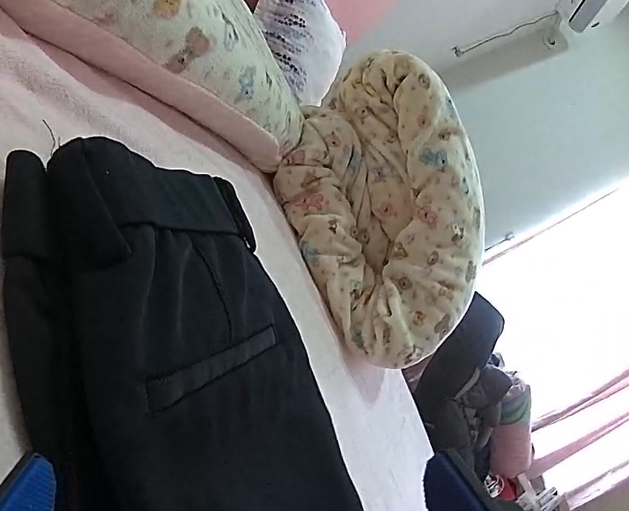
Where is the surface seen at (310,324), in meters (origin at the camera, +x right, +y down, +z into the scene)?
(-0.004, 0.087, 0.571)

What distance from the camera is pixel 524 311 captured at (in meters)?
2.36

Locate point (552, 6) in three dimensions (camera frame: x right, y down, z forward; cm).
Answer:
(139.2, -146.0, 205.9)

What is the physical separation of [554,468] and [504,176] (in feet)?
5.66

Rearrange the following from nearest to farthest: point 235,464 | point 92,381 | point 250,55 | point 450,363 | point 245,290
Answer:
point 92,381, point 235,464, point 245,290, point 250,55, point 450,363

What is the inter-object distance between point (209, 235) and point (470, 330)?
1766mm

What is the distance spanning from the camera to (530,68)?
2.36 metres

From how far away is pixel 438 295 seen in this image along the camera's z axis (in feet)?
2.33

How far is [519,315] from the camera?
93.03 inches

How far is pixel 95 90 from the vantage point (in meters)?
0.28

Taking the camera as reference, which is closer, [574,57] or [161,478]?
[161,478]

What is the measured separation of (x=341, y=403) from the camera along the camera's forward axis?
0.54 metres

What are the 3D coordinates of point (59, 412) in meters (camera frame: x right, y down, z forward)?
(-0.081, 0.049, 0.123)

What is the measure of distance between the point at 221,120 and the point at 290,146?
0.22 metres

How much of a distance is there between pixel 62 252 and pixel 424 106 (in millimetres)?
676

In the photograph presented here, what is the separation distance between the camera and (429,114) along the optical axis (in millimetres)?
717

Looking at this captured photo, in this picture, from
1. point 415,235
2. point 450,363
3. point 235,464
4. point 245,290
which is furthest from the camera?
point 450,363

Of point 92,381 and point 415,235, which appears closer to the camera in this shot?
point 92,381

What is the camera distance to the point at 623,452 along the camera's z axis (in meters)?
2.18

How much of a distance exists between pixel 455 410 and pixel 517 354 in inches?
35.04

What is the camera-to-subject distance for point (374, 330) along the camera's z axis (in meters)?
0.69

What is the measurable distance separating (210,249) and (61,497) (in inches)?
5.81

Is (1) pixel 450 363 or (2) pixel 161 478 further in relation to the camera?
(1) pixel 450 363
